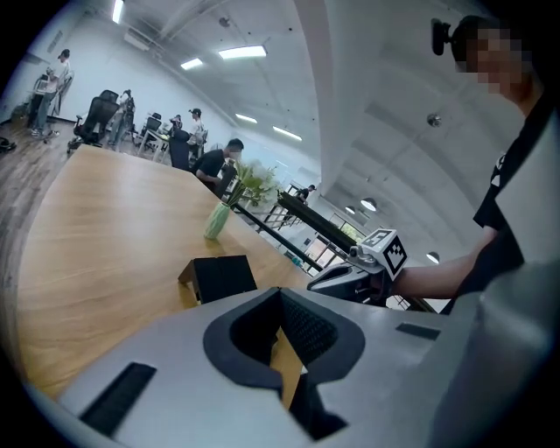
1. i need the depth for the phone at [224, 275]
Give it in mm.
212 millimetres
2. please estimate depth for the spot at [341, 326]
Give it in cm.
4.9 centimetres
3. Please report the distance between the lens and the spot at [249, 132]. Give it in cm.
518.6 centimetres
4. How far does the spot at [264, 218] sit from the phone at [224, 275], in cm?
198.4 centimetres
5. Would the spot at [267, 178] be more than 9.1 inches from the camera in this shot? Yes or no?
yes
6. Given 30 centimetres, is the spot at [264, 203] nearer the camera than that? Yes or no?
no
